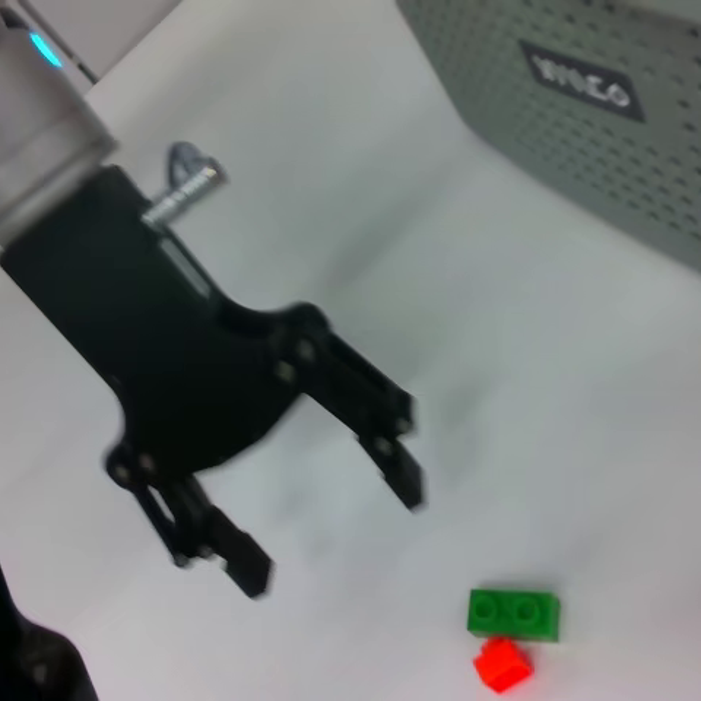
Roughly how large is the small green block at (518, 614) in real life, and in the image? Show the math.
Real size ~ 3.2 cm
Edges: (469, 612), (558, 617)
Size in pixels = sqrt((558 - 469)**2 + (617 - 612)**2) = 89 px
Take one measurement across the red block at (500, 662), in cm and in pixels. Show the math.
Real size ~ 1.7 cm
Edges: (480, 675), (520, 651)
Size in pixels = sqrt((520 - 480)**2 + (675 - 651)**2) = 47 px
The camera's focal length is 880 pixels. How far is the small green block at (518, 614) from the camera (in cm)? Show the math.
Depth = focal length * real size / size in pixels = 880 * 3.2 / 89 = 31.6 cm
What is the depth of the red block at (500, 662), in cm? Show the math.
Depth = focal length * real size / size in pixels = 880 * 1.7 / 47 = 31.8 cm
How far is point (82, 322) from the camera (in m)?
0.27
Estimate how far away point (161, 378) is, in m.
0.28
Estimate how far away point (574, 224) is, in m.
0.41
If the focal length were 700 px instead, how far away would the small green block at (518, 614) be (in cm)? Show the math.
Depth = focal length * real size / size in pixels = 700 * 3.2 / 89 = 25.2 cm
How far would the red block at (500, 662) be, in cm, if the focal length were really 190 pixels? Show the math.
Depth = focal length * real size / size in pixels = 190 * 1.7 / 47 = 6.9 cm
